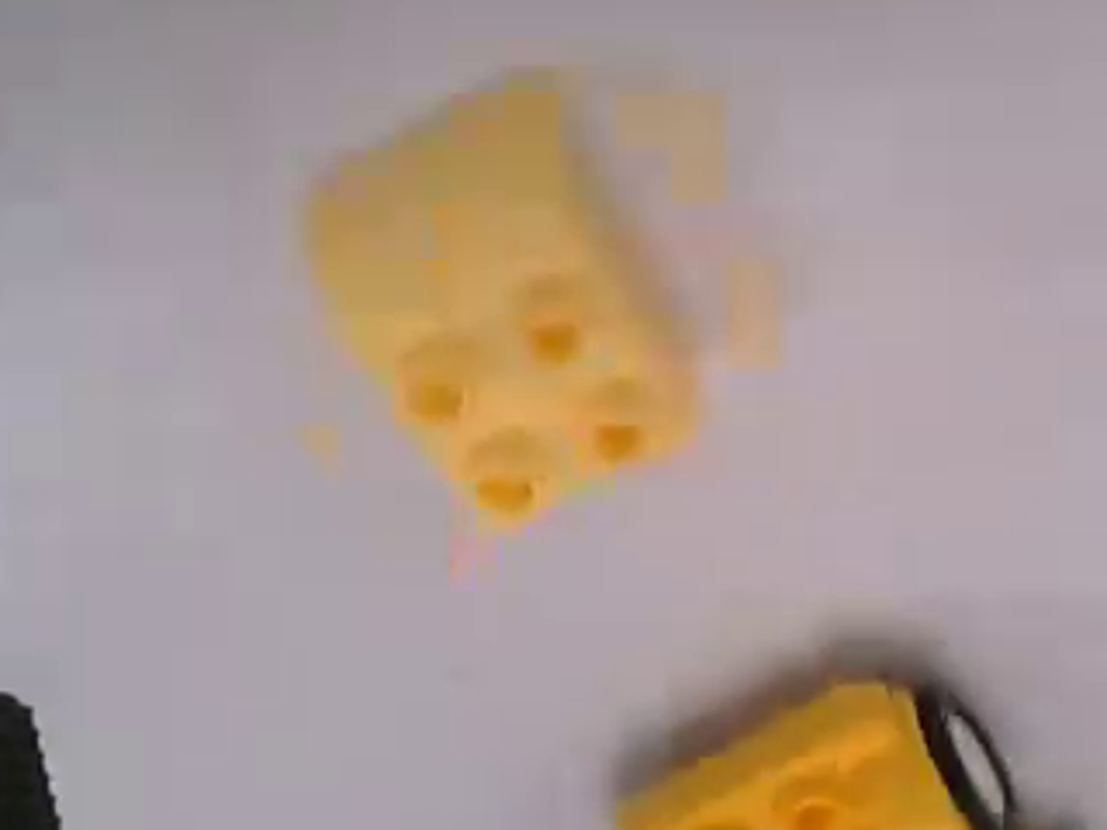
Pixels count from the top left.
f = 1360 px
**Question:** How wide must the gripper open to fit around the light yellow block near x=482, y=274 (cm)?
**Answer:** Just about 3.4 cm.

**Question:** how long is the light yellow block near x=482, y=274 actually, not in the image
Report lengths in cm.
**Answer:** 4.8 cm or so.

